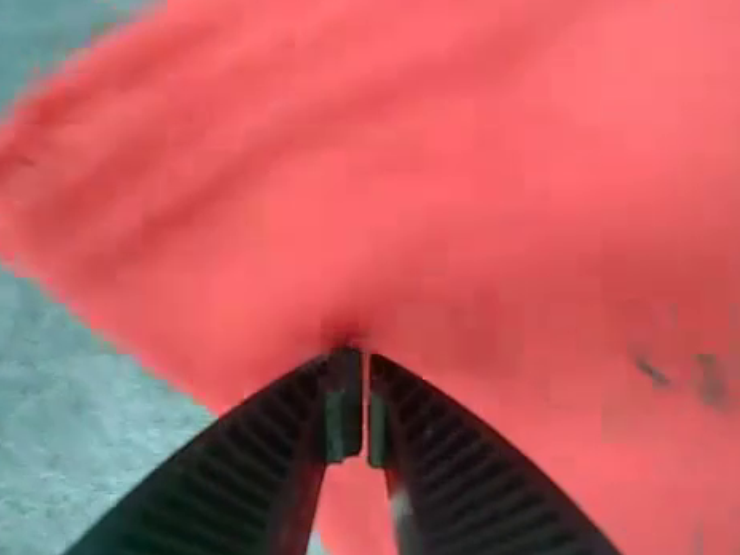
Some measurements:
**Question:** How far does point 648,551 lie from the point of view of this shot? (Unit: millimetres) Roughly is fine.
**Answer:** 198 millimetres

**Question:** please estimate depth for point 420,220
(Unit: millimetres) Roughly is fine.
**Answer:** 147 millimetres

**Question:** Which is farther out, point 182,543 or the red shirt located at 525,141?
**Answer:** the red shirt located at 525,141

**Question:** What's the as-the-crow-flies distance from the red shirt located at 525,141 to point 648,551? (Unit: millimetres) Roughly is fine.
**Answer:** 126 millimetres

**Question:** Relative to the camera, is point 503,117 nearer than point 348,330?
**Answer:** yep

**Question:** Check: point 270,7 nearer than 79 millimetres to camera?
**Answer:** nope

